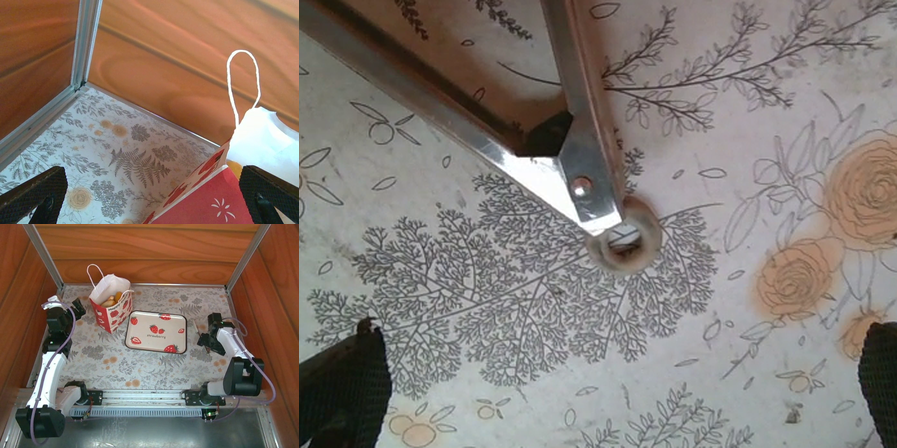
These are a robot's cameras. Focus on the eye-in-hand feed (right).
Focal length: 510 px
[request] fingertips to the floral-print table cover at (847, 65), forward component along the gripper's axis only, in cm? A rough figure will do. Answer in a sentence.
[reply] The gripper's remaining advance to be level with the floral-print table cover at (847, 65) is 8 cm.
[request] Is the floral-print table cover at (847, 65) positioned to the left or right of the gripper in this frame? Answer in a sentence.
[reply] To reach the floral-print table cover at (847, 65), the hand has to go right.
